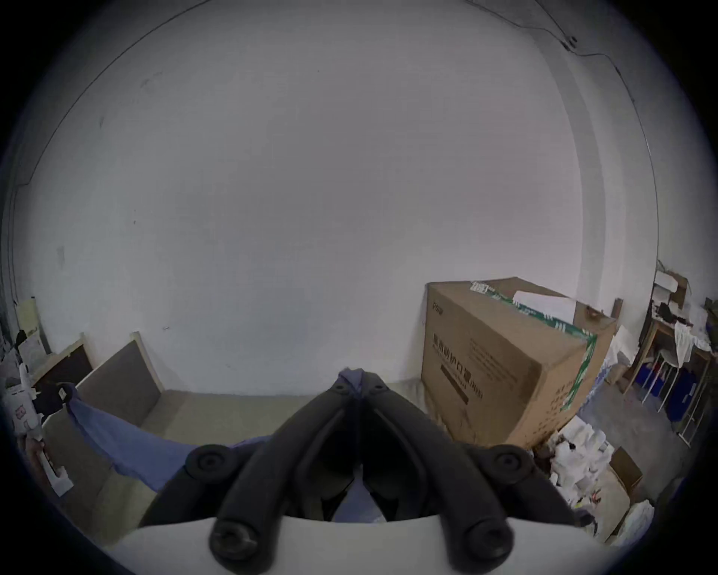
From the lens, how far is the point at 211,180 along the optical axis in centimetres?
63.1

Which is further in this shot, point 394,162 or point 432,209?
point 432,209

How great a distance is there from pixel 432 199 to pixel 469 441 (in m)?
0.892

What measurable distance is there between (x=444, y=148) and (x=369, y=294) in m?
0.687

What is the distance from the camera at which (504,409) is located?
0.393 metres

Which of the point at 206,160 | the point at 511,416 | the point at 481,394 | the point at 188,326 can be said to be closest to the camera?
the point at 511,416

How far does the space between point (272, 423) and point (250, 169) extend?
1.020 metres

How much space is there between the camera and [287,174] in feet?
2.213

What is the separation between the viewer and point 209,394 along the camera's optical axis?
86.1 centimetres

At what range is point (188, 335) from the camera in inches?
30.84

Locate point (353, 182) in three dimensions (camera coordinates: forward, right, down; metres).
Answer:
(0.715, -0.018, -0.384)

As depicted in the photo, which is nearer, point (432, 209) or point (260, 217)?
point (260, 217)

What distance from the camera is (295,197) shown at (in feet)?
2.307

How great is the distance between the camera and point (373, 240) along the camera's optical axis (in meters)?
0.785

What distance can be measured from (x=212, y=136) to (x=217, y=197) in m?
0.273

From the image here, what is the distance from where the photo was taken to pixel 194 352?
80.9 centimetres

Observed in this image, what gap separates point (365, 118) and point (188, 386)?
155.4 centimetres

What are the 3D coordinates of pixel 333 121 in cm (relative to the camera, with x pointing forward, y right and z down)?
(63.5, -9.7, -62.3)

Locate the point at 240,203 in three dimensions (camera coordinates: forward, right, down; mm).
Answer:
(677, -445, -318)

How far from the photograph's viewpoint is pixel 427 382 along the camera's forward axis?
0.911 metres

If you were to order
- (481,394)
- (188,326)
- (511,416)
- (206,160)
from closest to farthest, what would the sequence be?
(511,416) < (481,394) < (206,160) < (188,326)

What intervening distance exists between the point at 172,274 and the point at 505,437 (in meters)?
1.316

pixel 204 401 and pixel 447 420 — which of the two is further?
pixel 204 401
